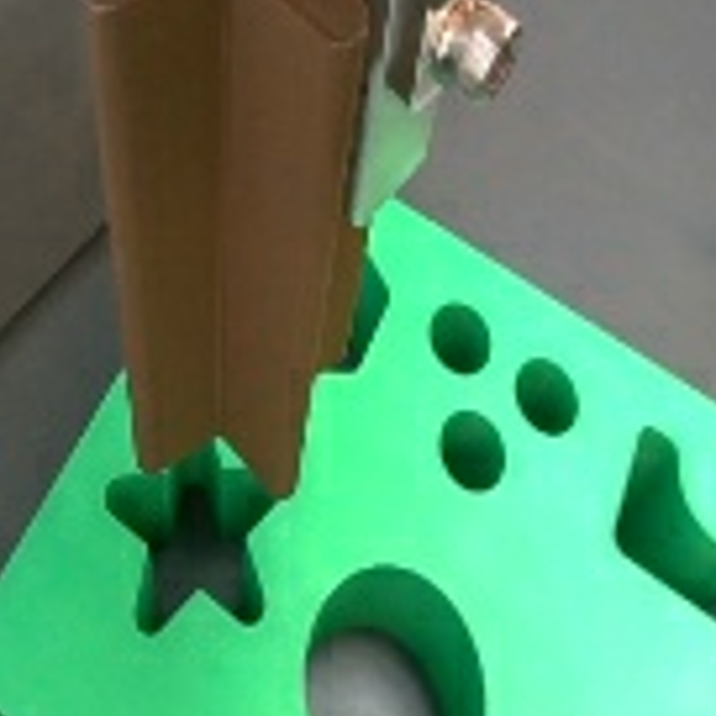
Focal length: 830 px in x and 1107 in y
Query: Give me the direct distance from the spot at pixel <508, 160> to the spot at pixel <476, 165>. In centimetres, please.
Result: About 1.6 cm.
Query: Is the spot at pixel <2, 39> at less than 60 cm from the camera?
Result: Yep.
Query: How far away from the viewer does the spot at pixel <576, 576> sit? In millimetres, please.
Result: About 271 mm.
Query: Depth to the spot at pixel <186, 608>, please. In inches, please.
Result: About 9.7 in.
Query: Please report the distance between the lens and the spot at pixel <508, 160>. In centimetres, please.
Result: About 39.6 cm.
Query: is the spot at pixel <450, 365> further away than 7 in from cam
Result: Yep.
